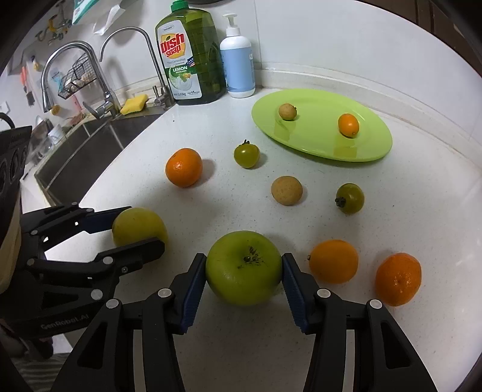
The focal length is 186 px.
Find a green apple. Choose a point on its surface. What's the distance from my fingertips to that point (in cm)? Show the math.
Where the fingertips would meet: at (244, 258), depth ~ 12.9 cm
Green apple: at (243, 266), depth ~ 9.6 cm
Ahead = object depth - fingertip depth = 9.6 - 12.9 = -3.3 cm
Right of the fingertips ~ -0.1 cm
Down from the fingertips ~ -0.5 cm
Total distance = sqrt(ahead**2 + right**2 + down**2) = sqrt((-3.3)**2 + (-0.1)**2 + (-0.5)**2) = 3.3 cm
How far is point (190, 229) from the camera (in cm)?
16.8
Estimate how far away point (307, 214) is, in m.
0.164
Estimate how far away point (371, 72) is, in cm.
23.7
